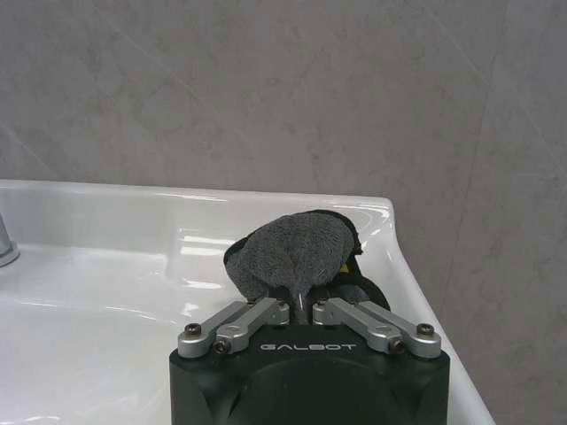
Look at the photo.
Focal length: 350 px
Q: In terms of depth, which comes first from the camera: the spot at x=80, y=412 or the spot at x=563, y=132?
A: spot at x=80, y=412
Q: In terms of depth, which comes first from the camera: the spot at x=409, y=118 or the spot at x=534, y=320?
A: spot at x=409, y=118
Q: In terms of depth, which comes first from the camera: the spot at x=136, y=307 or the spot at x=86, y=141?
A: spot at x=136, y=307
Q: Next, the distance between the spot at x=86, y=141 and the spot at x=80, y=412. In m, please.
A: 0.26
